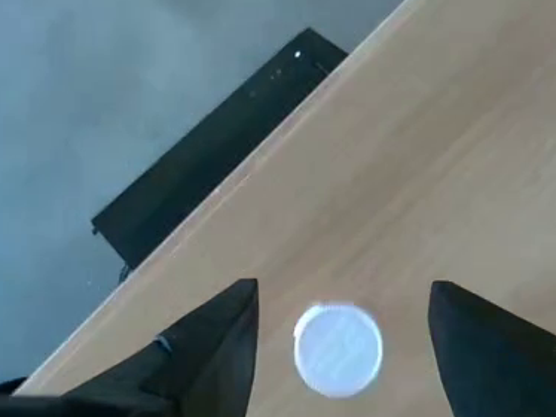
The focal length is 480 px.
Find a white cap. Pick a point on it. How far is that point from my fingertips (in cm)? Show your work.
Where the fingertips would meet: at (354, 304), depth ≈ 11.0 cm
White cap: at (338, 335), depth ≈ 14.2 cm
Ahead = object depth - fingertip depth = 14.2 - 11.0 = 3.2 cm
Right of the fingertips ≈ -0.2 cm
Down from the fingertips ≈ 1.5 cm
Distance = sqrt(ahead^2 + right^2 + down^2) = sqrt(3.2^2 + (-0.2)^2 + 1.5^2) = 3.5 cm
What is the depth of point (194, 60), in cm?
124.7
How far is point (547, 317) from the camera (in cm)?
20.2
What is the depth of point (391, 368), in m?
0.201
